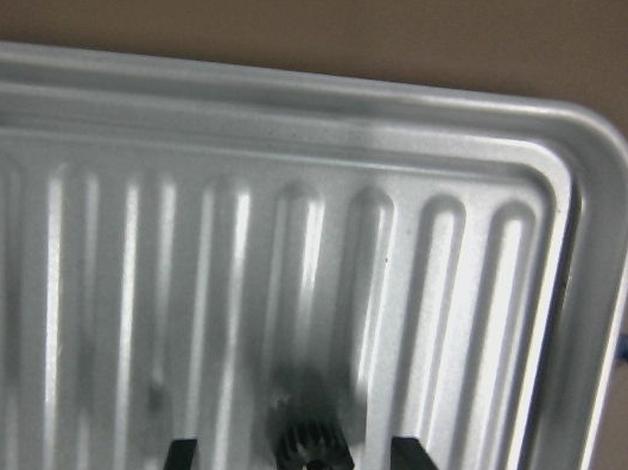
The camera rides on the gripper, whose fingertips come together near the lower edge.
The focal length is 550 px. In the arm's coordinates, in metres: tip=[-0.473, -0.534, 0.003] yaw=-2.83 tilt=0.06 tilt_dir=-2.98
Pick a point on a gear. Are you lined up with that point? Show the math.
Gear: at (315, 462)
Spot straight below the gripper: (293, 468)
Gap right in the image ≈ 0.005 m
Gap up in the image ≈ 0.004 m
Image right, in the arm's axes = (cos(yaw), sin(yaw)) = (cos(-2.83), sin(-2.83)) = (-0.952, -0.307)
Image up, in the arm's axes = (-sin(yaw), cos(yaw)) = (0.307, -0.952)
Move = gap right × image right + gap up × image up = 0.005 × (-0.952, -0.307) + 0.004 × (0.307, -0.952) = (-0.004, -0.005) m
Goal = tip + move = (-0.473, -0.534) + (-0.004, -0.005) = (-0.477, -0.539) m
Length of the move = √((-0.004)² + (-0.005)²) = 0.006 m
Lined up (within 0.02 m)? 0.006 < 0.02, so yes
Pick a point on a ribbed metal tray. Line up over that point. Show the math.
Ribbed metal tray: at (129, 248)
Spot straight below the gripper: (293, 468)
Gap right in the image ≈ -0.043 m
Gap up in the image ≈ 0.064 m
Image right, in the arm's axes = (cos(yaw), sin(yaw)) = (cos(-2.83), sin(-2.83)) = (-0.952, -0.307)
Image up, in the arm's axes = (-sin(yaw), cos(yaw)) = (0.307, -0.952)
Move = gap right × image right + gap up × image up = -0.043 × (-0.952, -0.307) + 0.064 × (0.307, -0.952) = (0.061, -0.048) m
Goal = tip + move = (-0.473, -0.534) + (0.061, -0.048) = (-0.412, -0.582) m
Length of the move = √(0.061² + (-0.048)²) = 0.078 m
Already lined up (within 0.02 m)? 0.078 ≥ 0.02, so no
